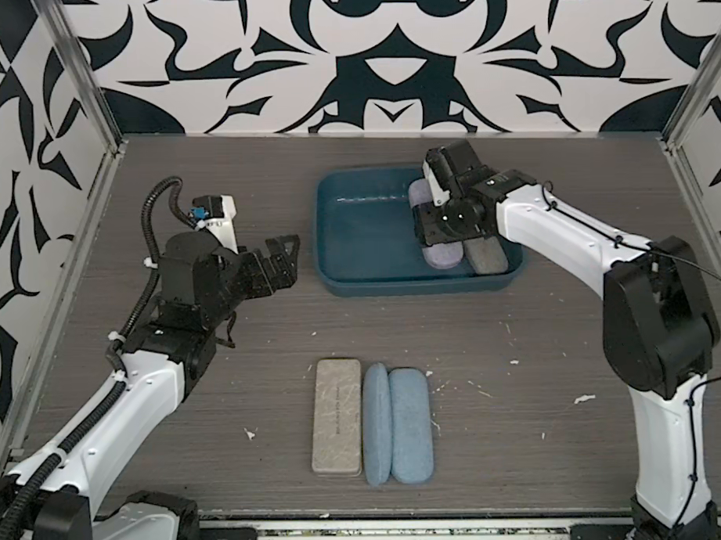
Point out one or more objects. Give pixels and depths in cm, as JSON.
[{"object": "grey glasses case", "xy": [486, 255], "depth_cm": 101.4}, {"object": "beige flat glasses case", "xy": [337, 416], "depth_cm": 83.9}, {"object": "purple glasses case", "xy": [440, 256], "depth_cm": 95.0}, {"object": "teal plastic storage box", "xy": [367, 243], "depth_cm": 104.2}]
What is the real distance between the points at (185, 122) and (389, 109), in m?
0.430
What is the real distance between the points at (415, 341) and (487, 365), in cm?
11.8
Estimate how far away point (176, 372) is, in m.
0.583
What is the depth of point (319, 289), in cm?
99.1
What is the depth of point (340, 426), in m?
0.833
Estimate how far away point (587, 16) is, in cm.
106.7
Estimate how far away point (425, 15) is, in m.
1.063
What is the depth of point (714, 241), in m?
1.139
